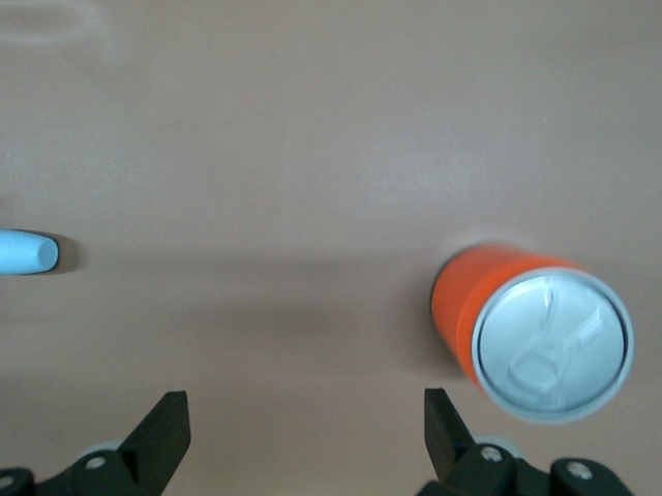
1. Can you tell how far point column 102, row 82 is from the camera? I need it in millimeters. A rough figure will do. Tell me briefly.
Approximately 627mm.
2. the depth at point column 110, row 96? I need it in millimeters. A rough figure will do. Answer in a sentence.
It's roughly 630mm from the lens.
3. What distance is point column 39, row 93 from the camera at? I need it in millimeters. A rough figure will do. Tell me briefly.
Roughly 637mm.
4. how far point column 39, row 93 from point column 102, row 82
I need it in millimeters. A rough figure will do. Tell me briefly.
Around 108mm.
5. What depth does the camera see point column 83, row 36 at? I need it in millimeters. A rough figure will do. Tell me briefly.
Depth: 621mm.
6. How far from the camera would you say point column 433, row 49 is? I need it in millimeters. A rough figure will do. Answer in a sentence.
Its depth is about 585mm.
